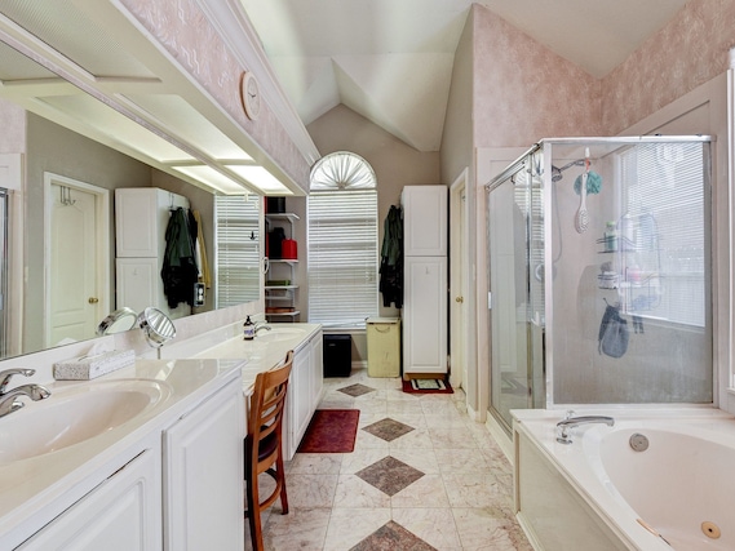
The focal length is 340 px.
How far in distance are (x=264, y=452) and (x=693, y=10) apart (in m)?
3.02

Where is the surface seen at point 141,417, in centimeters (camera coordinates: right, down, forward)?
(-55, 34, 83)

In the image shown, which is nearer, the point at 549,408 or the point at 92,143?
the point at 92,143

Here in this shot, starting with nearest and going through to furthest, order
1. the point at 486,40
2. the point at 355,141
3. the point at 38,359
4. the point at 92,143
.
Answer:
1. the point at 38,359
2. the point at 92,143
3. the point at 486,40
4. the point at 355,141

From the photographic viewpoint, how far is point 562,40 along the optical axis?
7.75ft

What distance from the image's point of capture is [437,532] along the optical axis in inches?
60.5

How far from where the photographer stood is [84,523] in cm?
62

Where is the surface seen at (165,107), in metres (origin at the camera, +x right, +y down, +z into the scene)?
(-0.83, -0.69, 1.40)

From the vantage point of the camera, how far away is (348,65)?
3.19m

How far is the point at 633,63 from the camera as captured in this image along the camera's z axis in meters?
2.15

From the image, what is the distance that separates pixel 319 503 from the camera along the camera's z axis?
1.74 m

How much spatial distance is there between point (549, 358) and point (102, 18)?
2179 millimetres

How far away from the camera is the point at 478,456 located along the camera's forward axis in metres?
2.15

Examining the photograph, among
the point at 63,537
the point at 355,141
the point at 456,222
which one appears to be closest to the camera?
the point at 63,537

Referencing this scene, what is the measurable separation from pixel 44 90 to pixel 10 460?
3.43 ft

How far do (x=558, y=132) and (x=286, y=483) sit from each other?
118 inches

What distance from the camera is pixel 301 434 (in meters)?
2.17

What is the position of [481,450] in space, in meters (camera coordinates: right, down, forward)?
(0.75, 1.15, 2.21)

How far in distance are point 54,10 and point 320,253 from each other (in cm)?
326

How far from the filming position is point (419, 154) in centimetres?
402

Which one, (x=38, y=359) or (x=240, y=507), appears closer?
(x=38, y=359)

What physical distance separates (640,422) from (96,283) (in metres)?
2.35

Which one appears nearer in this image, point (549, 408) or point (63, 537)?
point (63, 537)
